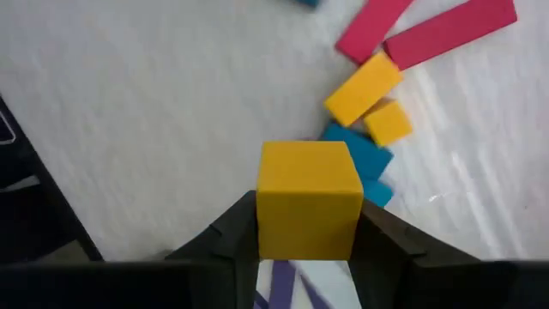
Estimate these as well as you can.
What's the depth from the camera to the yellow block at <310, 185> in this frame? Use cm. 8.1 cm.
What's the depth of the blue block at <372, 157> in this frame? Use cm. 23.9 cm.
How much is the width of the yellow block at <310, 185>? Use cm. 3.0 cm.
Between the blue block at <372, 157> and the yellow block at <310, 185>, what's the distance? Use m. 0.175 m.
